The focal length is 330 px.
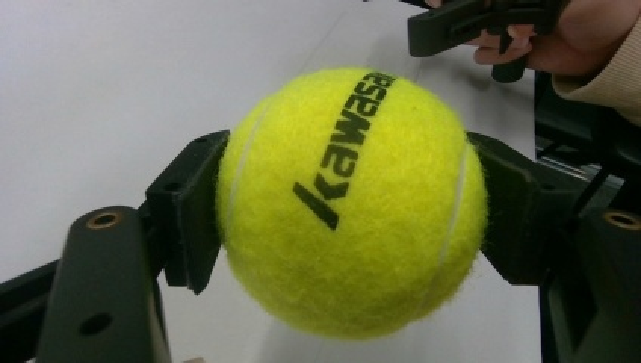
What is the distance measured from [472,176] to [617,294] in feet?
0.10

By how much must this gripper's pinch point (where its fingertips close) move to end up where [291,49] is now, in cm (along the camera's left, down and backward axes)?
(3.1, -11.6, -18.9)

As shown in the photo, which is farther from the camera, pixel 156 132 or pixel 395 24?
pixel 395 24

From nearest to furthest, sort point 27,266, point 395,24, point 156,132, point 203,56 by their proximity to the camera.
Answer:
1. point 27,266
2. point 156,132
3. point 203,56
4. point 395,24

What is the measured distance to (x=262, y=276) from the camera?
0.251ft

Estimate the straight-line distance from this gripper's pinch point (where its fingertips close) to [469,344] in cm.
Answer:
13.0

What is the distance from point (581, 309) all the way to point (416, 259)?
3.5 centimetres

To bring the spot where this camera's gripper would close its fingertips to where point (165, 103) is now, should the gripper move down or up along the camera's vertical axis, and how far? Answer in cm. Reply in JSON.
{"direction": "up", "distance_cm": 5.1}

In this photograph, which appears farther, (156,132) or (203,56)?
(203,56)

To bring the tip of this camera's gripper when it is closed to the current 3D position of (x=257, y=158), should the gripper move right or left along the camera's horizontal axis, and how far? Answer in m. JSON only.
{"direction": "left", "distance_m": 0.019}

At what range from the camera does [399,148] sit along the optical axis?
0.226 feet

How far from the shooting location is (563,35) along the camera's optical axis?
24.3 cm

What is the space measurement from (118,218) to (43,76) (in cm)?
23.6

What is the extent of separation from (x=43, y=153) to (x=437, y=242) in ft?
0.76

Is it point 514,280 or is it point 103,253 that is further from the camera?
point 514,280

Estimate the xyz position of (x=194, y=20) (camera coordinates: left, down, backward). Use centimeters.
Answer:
(11.6, -14.9, -30.1)

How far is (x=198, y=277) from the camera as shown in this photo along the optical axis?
0.08m

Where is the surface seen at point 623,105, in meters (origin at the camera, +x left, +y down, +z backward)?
(-0.234, -0.059, -0.251)

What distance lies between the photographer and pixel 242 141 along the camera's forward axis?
0.08m

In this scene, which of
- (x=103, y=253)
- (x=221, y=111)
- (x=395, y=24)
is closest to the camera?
(x=103, y=253)

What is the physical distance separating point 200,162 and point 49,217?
14.5 centimetres

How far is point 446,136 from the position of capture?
0.07m

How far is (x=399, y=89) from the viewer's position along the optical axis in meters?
0.08

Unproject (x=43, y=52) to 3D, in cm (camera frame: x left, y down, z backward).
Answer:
(20.9, -9.8, -24.6)

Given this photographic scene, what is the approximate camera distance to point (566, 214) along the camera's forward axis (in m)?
0.07

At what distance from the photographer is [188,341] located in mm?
150

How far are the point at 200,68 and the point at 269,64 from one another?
5.7 cm
